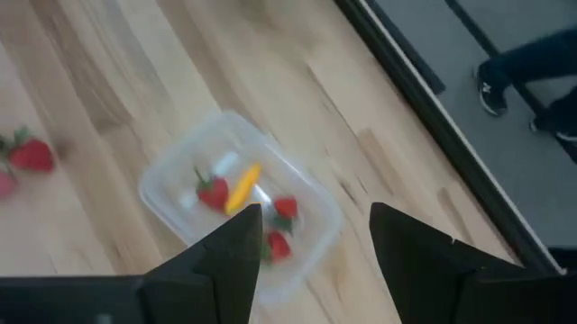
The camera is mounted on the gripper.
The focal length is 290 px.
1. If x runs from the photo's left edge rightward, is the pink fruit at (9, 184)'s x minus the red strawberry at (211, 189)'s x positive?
No.
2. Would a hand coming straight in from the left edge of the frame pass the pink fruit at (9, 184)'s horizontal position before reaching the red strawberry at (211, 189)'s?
Yes.
